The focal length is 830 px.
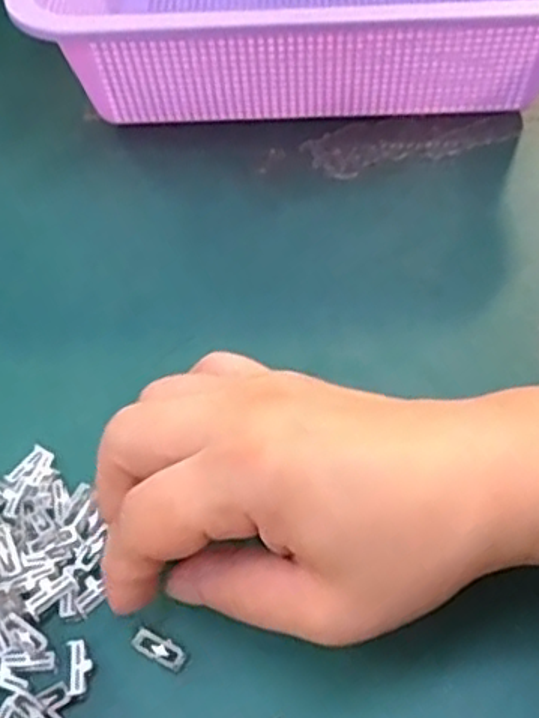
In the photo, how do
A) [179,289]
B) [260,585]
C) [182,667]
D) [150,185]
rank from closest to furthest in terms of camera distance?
1. [260,585]
2. [182,667]
3. [179,289]
4. [150,185]

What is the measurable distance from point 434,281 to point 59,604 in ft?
0.622

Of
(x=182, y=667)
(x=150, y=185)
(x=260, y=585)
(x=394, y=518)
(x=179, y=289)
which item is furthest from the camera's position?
(x=150, y=185)

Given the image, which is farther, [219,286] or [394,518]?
[219,286]

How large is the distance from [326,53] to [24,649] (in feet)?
0.867

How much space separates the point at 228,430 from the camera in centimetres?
21.5

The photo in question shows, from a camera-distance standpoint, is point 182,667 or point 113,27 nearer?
point 182,667

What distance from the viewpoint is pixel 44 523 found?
27.4 cm

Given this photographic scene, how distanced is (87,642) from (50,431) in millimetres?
80

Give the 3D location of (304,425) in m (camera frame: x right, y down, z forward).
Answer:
(0.009, 0.017, 0.214)

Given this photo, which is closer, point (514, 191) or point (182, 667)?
point (182, 667)

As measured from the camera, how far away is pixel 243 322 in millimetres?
334

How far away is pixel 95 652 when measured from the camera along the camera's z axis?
0.836 feet

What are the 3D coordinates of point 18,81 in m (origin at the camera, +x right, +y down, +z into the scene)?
(-0.129, -0.143, 0.429)

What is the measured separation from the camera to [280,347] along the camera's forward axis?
326mm

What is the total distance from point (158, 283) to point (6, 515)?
0.115 metres

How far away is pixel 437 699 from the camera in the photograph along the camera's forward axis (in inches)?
9.64

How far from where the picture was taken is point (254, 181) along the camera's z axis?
1.254ft

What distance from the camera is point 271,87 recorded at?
38.8 centimetres

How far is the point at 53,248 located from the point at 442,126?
0.191m

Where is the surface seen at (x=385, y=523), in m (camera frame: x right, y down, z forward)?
(0.029, 0.041, 0.207)

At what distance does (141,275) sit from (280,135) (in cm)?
10.8

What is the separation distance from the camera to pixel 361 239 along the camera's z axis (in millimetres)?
359
